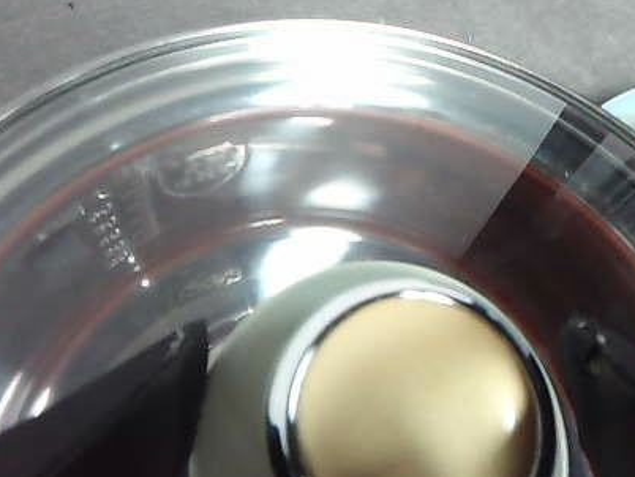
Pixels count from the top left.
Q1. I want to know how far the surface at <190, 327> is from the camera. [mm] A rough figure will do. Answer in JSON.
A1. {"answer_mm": 130}

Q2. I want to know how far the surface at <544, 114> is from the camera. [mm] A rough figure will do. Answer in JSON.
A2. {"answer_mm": 211}

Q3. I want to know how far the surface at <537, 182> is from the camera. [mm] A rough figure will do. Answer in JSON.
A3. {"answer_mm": 213}

